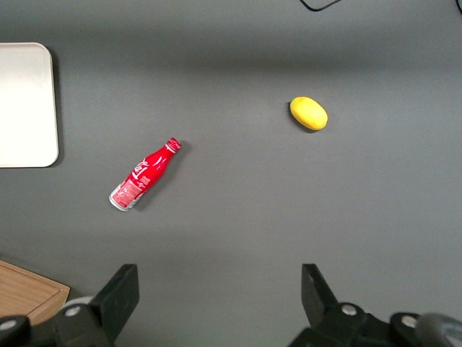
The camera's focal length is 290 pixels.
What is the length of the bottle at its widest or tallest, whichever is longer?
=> 0.180 m
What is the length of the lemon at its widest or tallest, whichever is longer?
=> 0.080 m
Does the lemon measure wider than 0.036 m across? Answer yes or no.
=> yes
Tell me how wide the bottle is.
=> 0.048 m
